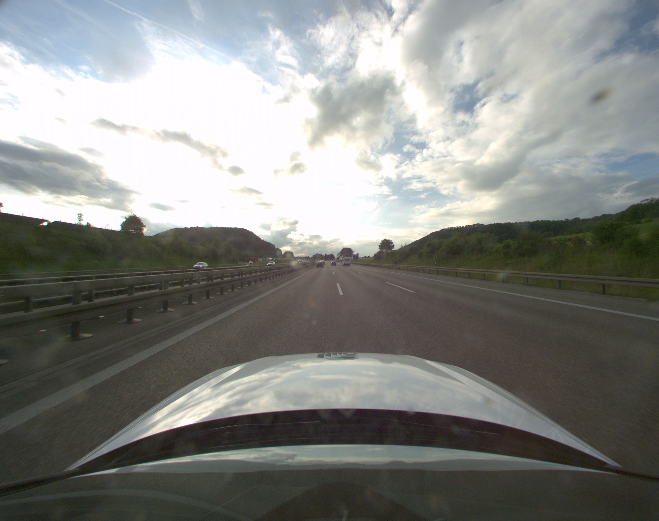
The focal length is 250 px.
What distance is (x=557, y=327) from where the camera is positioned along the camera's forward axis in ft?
17.4

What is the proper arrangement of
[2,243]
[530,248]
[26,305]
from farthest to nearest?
1. [2,243]
2. [530,248]
3. [26,305]

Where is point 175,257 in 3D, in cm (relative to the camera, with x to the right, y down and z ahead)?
(-3879, -37, 6029)

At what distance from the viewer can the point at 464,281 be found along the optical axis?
54.2 ft

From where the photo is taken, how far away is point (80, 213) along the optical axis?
37.7 metres

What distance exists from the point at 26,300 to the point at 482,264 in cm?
3028

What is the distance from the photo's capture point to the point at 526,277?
16.6 metres

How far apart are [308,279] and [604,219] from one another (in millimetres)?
22034

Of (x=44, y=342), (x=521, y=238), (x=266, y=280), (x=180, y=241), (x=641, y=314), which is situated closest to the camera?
(x=44, y=342)

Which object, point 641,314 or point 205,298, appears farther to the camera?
point 205,298

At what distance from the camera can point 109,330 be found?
542 cm

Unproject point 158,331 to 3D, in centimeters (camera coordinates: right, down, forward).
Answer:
(-396, 160, 556)

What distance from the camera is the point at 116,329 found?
548 centimetres

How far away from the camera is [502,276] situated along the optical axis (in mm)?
17972

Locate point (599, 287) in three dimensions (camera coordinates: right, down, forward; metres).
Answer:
(11.53, 1.24, 10.70)

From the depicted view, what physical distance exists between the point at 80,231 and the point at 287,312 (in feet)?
158

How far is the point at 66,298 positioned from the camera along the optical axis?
6.13 metres

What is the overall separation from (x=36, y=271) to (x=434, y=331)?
3922 cm

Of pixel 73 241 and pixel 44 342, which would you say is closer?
pixel 44 342

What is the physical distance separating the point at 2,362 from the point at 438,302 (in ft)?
32.5

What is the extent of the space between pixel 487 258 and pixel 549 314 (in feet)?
76.5

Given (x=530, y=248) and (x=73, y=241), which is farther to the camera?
(x=73, y=241)

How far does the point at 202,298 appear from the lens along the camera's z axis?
9924 mm
